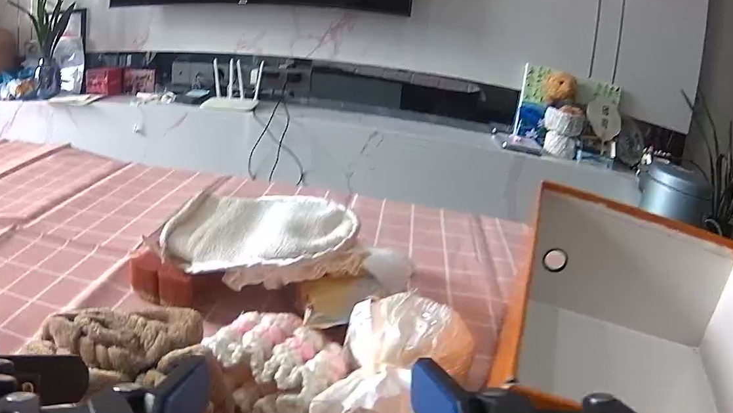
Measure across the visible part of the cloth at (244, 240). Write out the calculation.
True span ≈ 14.8 cm
Opposite edges: (160, 236), (356, 247)
Apparent span = √((356 - 160)² + (247 - 236)²) = 196 px
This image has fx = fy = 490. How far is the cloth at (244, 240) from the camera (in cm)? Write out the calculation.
Depth = focal length × true span / apparent span = 490 × 14.8 / 196 = 37.0 cm
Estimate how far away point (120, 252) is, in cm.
45.0
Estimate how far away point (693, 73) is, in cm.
137.8
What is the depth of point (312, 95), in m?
1.790
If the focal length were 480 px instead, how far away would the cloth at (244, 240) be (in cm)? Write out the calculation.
Depth = focal length × true span / apparent span = 480 × 14.8 / 196 = 36.2 cm
